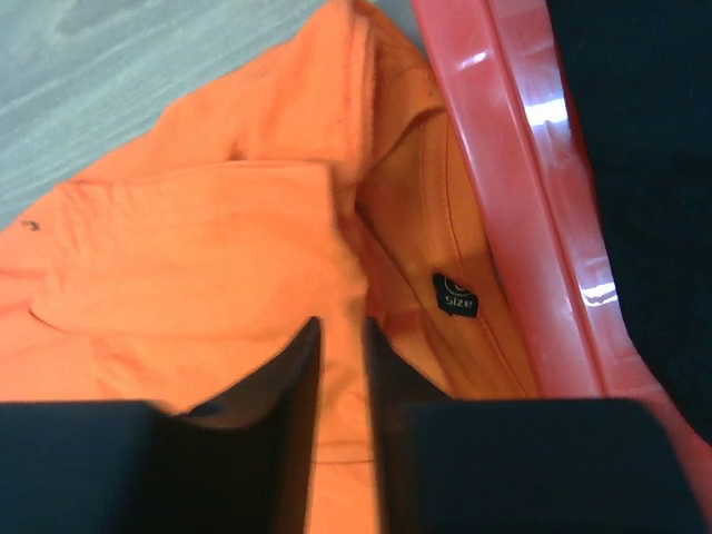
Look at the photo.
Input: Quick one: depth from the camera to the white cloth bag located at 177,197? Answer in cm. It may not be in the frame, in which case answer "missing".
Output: missing
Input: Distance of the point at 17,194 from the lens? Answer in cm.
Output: ~23.4 centimeters
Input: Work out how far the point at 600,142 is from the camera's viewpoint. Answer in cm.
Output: ~13.9 centimeters
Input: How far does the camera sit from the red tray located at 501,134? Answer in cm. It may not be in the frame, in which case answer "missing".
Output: ~8.8 centimeters
